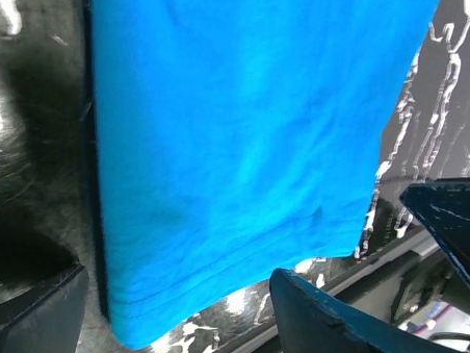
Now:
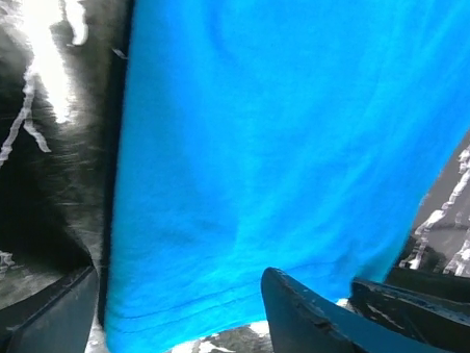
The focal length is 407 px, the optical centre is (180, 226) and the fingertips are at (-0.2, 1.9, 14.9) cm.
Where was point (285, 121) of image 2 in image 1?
[248, 87]
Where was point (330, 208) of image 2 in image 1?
[300, 164]
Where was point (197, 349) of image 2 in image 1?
[181, 331]
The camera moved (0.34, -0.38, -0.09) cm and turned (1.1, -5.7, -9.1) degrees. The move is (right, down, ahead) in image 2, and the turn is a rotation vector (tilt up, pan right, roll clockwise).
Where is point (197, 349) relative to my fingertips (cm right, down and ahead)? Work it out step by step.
In image 1: (181, 331)
Lens distortion: small
Without the rotation = (181, 331) rotated by (-1.1, 5.7, 9.1) degrees = (204, 342)
Parallax in x = 204 - 197 = 7 px, too small to triangulate
Depth ≈ 20.6 cm
Right of the camera = (x - centre x) × depth / focal length = (197 - 180) × 20.6 / 407 = 0.9 cm
Down from the camera = (y - centre y) × depth / focal length = (349 - 226) × 20.6 / 407 = 6.2 cm
Offset = (right, down, depth) - fingertips = (0.9, 6.2, 20.6) - (-0.2, 1.9, 14.9) = (1.1, 4.3, 5.7) cm
Is that point where the fingertips would close? no
